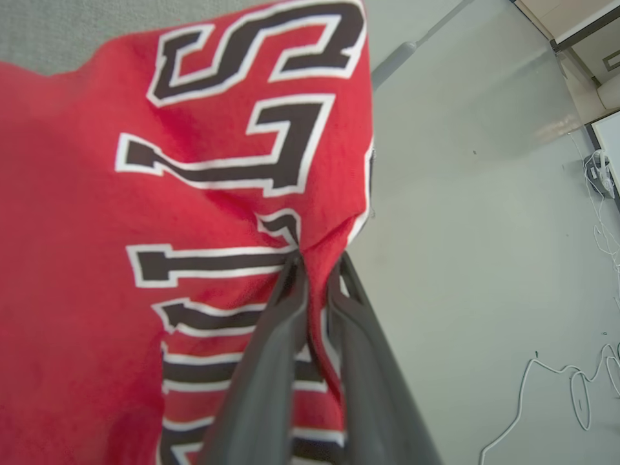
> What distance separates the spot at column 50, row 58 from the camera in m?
0.144 m
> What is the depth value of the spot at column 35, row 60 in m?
0.140 m
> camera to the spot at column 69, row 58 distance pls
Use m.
0.149 m
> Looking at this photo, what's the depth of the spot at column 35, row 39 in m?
0.142 m
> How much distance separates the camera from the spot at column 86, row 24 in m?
0.159 m
